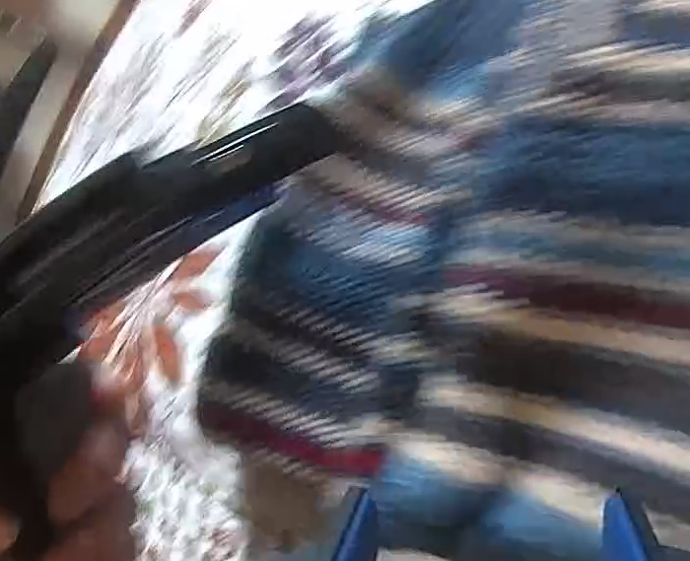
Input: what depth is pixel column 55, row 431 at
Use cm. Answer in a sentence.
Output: Pixel column 55, row 431 appears at a camera distance of 17.3 cm.
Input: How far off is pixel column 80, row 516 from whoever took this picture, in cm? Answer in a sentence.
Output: Pixel column 80, row 516 sits 17.5 cm from the camera.
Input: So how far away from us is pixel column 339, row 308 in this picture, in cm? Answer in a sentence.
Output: In camera coordinates, pixel column 339, row 308 has a depth of 23.9 cm.
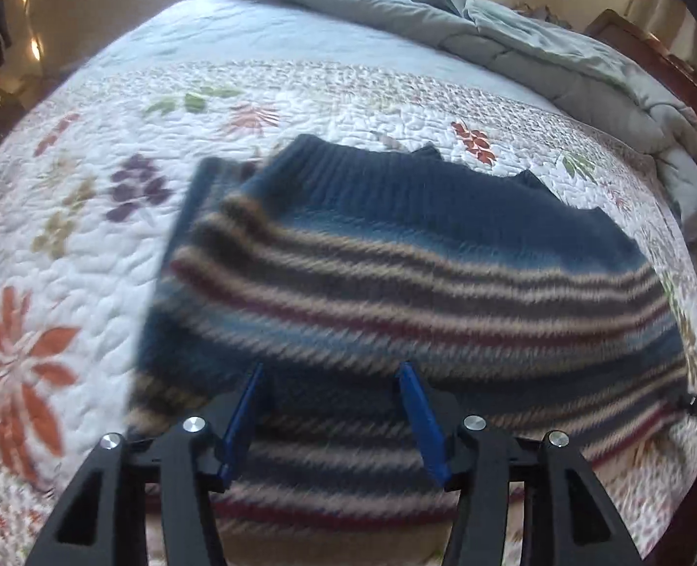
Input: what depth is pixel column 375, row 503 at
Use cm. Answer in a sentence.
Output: Pixel column 375, row 503 appears at a camera distance of 11.3 cm.
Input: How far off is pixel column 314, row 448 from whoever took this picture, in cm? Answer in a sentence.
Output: Pixel column 314, row 448 sits 12.3 cm from the camera.
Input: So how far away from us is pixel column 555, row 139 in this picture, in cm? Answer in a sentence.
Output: In camera coordinates, pixel column 555, row 139 has a depth of 40.1 cm.
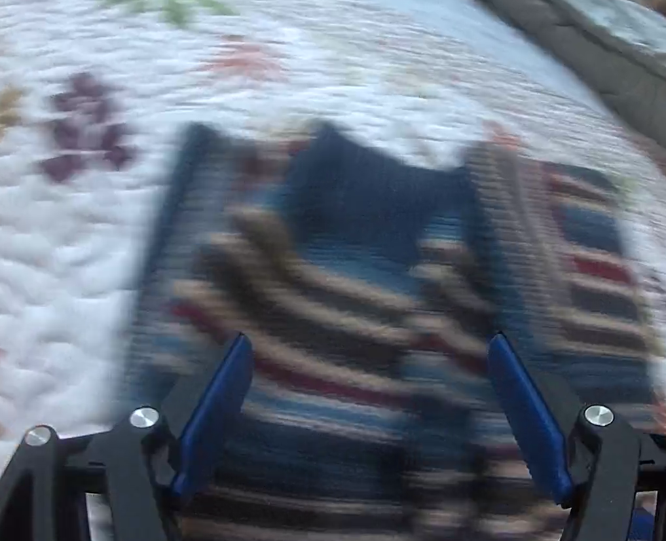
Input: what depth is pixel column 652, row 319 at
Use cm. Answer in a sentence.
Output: Pixel column 652, row 319 appears at a camera distance of 34.8 cm.
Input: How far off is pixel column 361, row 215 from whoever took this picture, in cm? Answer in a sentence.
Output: Pixel column 361, row 215 sits 21.2 cm from the camera.
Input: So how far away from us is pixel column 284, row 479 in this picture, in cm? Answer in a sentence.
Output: In camera coordinates, pixel column 284, row 479 has a depth of 15.3 cm.
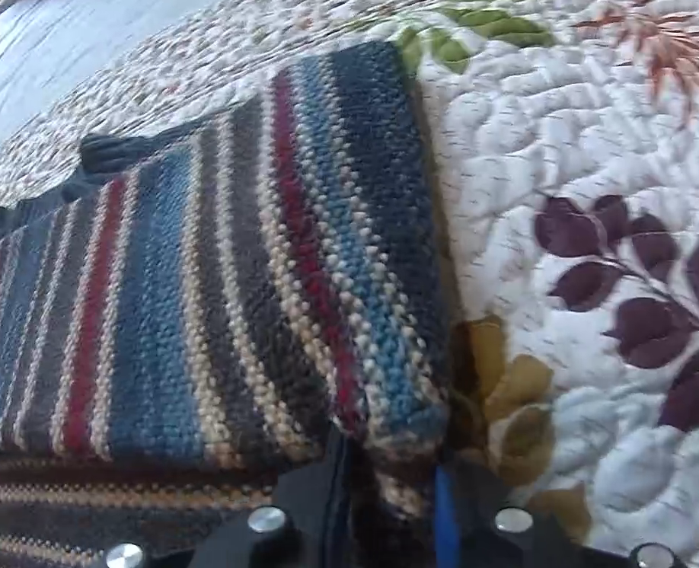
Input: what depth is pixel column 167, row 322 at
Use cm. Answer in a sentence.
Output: Pixel column 167, row 322 appears at a camera distance of 16.0 cm.
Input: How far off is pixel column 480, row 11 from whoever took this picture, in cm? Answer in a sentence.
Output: Pixel column 480, row 11 sits 21.6 cm from the camera.
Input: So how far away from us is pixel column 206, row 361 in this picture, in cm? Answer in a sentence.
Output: In camera coordinates, pixel column 206, row 361 has a depth of 14.4 cm.
